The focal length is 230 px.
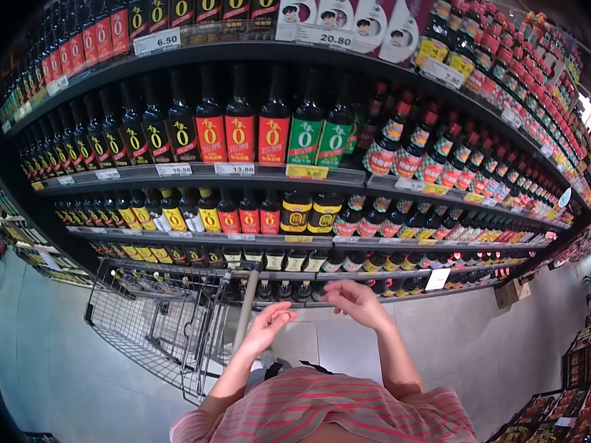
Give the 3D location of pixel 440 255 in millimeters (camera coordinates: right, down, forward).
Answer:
(773, 171, 1020)

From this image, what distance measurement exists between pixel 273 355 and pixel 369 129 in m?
1.270

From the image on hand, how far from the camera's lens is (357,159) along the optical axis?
1.876 feet

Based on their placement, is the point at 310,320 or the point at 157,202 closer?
the point at 157,202

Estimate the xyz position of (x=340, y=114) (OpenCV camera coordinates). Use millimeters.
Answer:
(86, -213, 410)

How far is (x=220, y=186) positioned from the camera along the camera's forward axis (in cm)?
57.3

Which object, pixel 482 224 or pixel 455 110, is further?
pixel 482 224

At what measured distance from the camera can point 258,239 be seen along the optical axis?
2.404 feet

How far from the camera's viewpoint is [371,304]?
380 mm

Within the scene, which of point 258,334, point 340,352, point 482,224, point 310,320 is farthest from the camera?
point 310,320

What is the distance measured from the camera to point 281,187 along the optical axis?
0.593 meters

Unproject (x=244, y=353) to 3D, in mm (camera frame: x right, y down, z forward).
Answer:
(-105, 260, 386)

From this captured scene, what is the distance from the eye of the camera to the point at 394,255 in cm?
99.0

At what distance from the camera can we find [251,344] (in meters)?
0.398

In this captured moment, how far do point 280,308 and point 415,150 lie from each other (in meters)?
0.490

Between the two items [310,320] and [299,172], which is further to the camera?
[310,320]

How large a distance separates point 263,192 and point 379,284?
0.928 meters

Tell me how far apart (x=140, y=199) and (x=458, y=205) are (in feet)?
3.534

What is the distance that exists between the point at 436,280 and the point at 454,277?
13.08 inches

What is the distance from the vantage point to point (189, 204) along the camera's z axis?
60.9 centimetres

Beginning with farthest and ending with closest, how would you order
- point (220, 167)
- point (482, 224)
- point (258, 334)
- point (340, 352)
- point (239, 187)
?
point (340, 352) → point (482, 224) → point (239, 187) → point (220, 167) → point (258, 334)

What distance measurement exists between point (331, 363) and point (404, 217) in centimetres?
98.7

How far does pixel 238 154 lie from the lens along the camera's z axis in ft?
1.521
